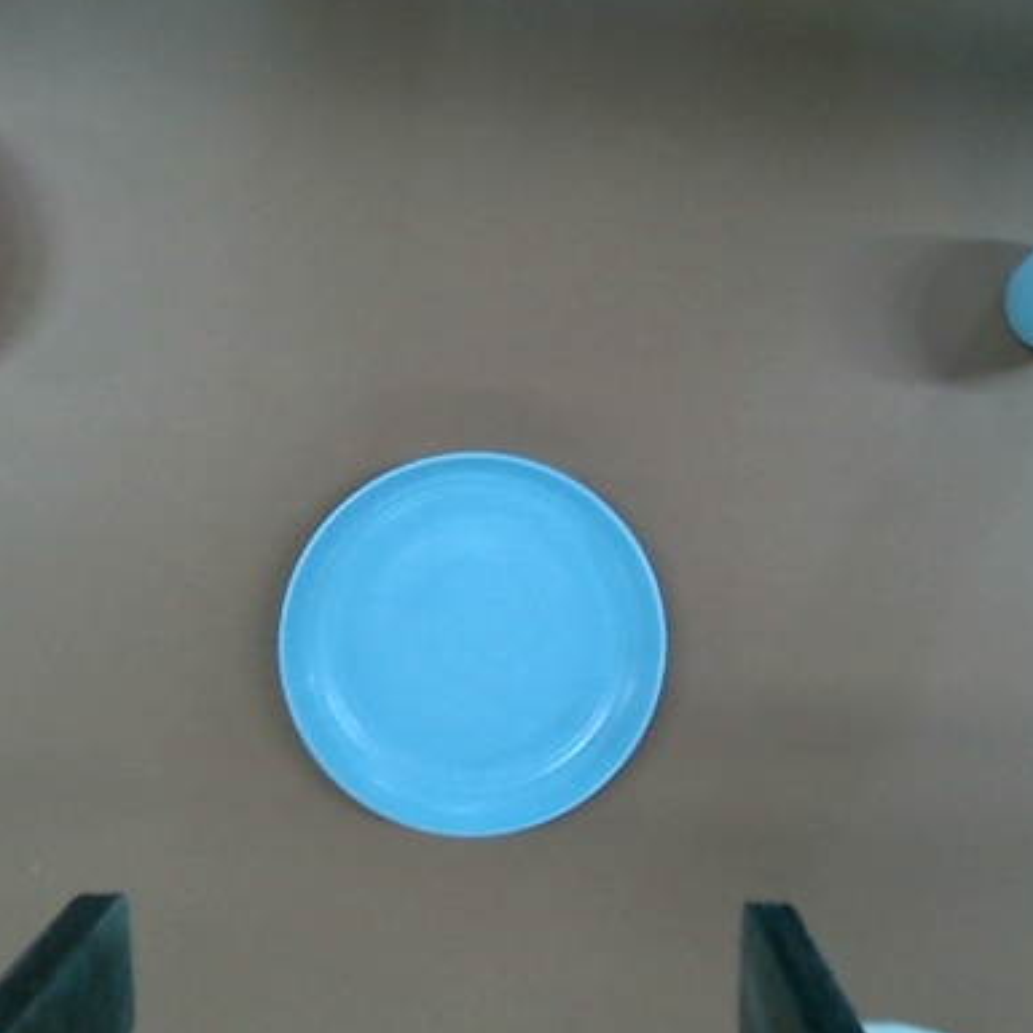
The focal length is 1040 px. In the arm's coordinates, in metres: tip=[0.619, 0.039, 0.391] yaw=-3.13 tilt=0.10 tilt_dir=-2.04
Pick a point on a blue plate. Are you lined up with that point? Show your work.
Blue plate: pixel (473, 626)
Spot straight below the gripper: (454, 640)
Offset right in the picture: about 0.010 m
Offset up in the picture: about 0.008 m
Picture right, in the arm's axes = (cos(yaw), sin(yaw)) = (cos(-3.13), sin(-3.13)) = (-1.000, -0.012)
Picture up, in the arm's axes = (-sin(yaw), cos(yaw)) = (0.012, -1.000)
Move = offset right * picture right + offset up * picture up = 0.010 * (-1.000, -0.012) + 0.008 * (0.012, -1.000) = (-0.010, -0.008) m
Goal = tip + move = (0.619, 0.039) + (-0.010, -0.008) = (0.609, 0.031) m
Distance to move = sqrt((-0.010)^2 + (-0.008)^2) = 0.013 m
Lined up (within 0.02 m)? 0.013 < 0.02, so yes
